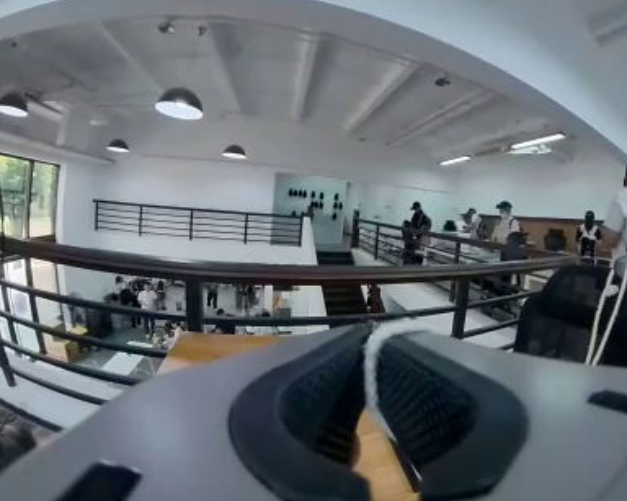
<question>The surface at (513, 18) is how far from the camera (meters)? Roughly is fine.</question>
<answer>roughly 0.87 m</answer>
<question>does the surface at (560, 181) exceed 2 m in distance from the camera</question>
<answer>yep</answer>
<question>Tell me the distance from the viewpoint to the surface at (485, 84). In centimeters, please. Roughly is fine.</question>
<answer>roughly 107 cm</answer>
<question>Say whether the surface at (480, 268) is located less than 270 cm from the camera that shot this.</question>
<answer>yep</answer>
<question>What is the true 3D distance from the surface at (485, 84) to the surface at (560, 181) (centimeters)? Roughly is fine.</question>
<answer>roughly 469 cm</answer>
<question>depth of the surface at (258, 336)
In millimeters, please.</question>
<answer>roughly 890 mm</answer>
